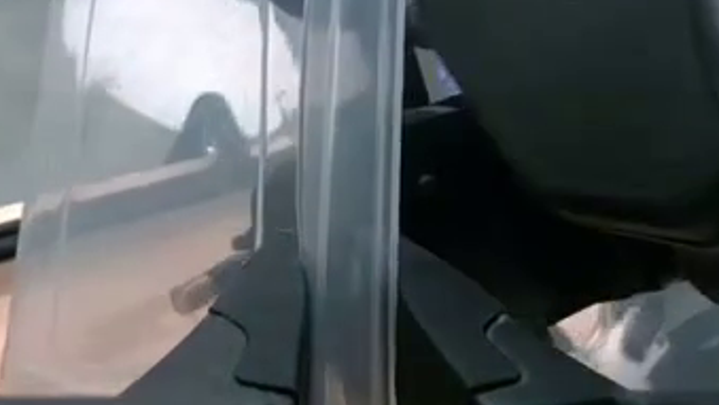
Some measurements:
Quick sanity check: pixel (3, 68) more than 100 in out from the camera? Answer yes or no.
no
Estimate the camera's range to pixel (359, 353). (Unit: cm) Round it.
9 cm
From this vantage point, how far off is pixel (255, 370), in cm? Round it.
6 cm
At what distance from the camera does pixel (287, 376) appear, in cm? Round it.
6 cm
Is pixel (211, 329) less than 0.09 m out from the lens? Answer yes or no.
yes
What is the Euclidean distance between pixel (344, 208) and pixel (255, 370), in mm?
33 mm
